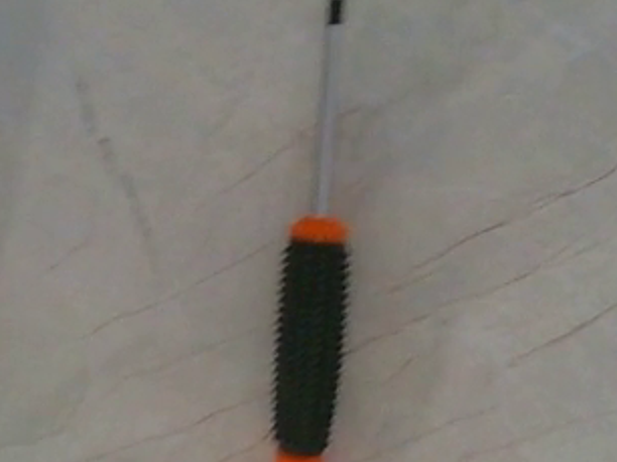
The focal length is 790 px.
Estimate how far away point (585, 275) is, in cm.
15.5
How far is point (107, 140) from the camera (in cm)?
15.8
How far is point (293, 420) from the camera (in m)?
0.155
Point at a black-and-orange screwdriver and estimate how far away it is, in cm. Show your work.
Position in the image: (313, 289)
Edges: (280, 307), (346, 312)
Apparent span = sqrt((346 - 280)^2 + (312 - 307)^2) = 66 px
True span ≈ 1.3 cm
Depth = focal length * true span / apparent span = 790 * 1.3 / 66 = 15.6 cm
